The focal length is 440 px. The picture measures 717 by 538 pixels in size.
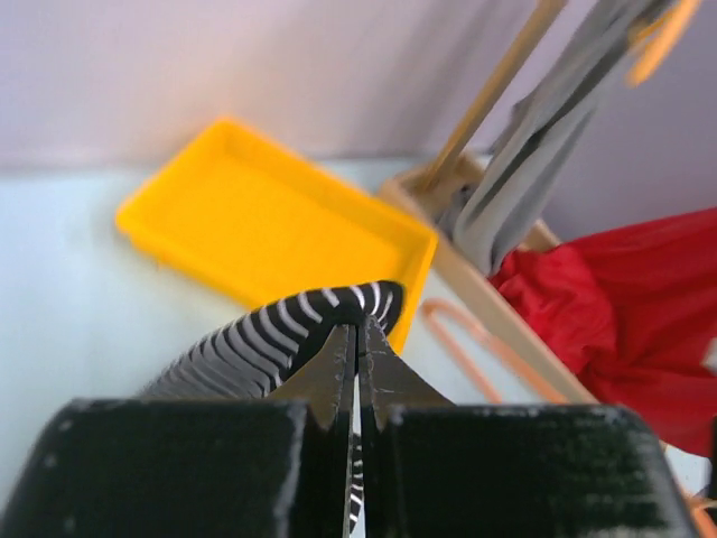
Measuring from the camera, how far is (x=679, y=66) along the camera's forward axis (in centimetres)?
71.4

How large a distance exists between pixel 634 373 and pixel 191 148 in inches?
27.73

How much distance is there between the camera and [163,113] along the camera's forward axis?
0.602 metres

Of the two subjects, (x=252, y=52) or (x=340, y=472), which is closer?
(x=340, y=472)

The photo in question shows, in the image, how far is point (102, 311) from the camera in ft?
1.613

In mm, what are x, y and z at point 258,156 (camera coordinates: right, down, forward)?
(-160, -178, 669)

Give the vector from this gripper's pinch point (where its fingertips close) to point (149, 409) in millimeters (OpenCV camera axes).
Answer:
(-15, -7, -115)

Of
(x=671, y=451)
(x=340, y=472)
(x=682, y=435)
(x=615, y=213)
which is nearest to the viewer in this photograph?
(x=340, y=472)

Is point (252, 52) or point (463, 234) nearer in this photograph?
point (252, 52)

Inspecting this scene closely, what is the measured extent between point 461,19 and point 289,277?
1.564 ft

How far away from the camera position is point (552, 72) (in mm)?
538

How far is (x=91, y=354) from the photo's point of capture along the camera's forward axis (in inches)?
18.21

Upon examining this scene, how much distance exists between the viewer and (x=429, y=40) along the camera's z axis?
26.86 inches

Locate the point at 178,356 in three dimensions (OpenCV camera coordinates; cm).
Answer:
(-20.9, 9.6, 49.5)

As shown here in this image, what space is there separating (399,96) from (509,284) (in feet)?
1.216

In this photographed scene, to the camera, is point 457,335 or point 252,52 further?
point 457,335

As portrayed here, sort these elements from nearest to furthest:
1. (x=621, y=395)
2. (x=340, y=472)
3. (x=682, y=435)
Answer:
(x=340, y=472), (x=682, y=435), (x=621, y=395)

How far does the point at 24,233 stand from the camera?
508mm

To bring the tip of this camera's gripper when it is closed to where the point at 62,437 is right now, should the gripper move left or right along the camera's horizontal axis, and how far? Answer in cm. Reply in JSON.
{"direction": "left", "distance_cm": 2.1}

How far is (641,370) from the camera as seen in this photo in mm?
625

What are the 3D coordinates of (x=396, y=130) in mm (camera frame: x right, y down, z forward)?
(64, -269, 827)

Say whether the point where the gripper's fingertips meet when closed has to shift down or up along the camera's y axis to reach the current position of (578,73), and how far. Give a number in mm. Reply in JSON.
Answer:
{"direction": "up", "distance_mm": 244}

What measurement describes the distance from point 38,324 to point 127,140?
11.28 inches

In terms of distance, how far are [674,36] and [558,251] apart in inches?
15.99

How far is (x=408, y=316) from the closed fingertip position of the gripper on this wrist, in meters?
0.433

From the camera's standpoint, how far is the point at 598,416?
0.034 m

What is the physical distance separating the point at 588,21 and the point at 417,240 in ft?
1.143
